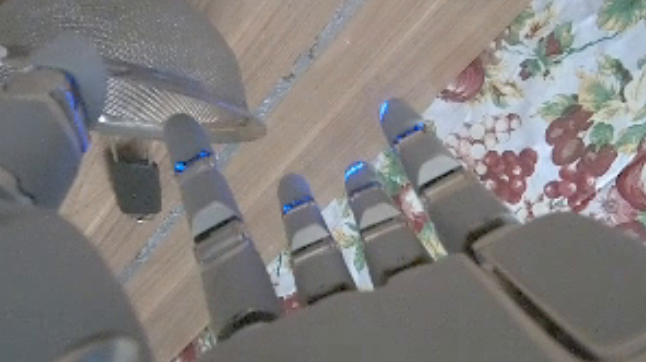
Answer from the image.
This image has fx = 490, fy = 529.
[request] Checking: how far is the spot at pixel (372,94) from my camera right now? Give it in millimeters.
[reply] Somewhere near 485 mm.
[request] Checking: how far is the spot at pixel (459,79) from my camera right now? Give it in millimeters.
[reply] Somewhere near 581 mm.
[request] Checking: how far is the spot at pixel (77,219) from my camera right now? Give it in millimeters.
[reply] Somewhere near 360 mm.
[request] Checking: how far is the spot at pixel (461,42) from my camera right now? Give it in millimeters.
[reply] Somewhere near 515 mm.
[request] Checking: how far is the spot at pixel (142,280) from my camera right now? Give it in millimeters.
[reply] Somewhere near 502 mm.
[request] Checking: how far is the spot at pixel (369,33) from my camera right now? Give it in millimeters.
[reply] Somewhere near 401 mm.
